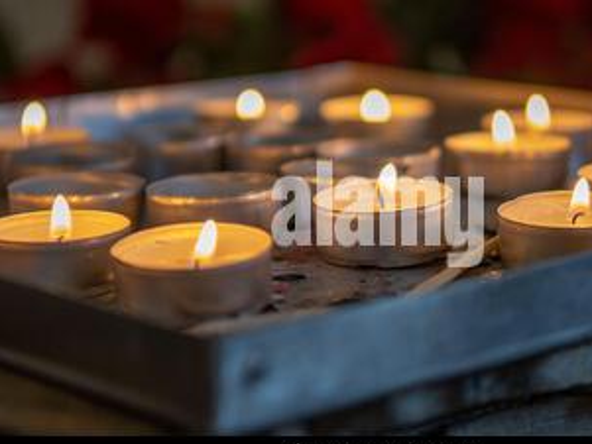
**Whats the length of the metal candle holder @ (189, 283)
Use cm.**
Looks like 3.8 cm.

